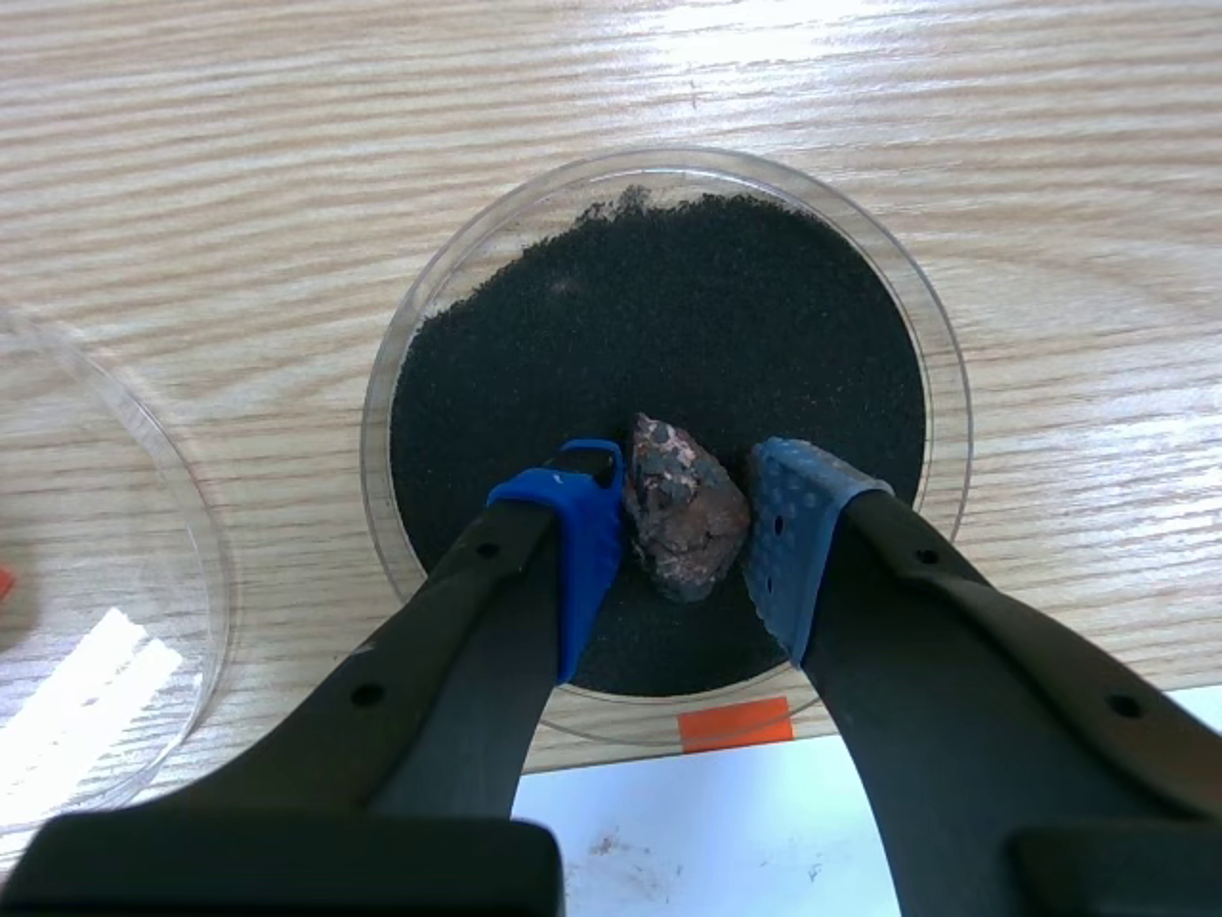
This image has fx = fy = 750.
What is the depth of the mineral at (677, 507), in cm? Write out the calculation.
True size ~ 2.3 cm
Endpoints: (625, 507), (749, 507)
Size in pixels = 749 - 625 = 124 px
Distance from the camera = focal length * true size / size in pixels = 750 * 2.3 / 124 = 13.9 cm
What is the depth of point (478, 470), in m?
0.121
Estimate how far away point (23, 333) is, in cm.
11.4
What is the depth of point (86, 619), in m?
0.125
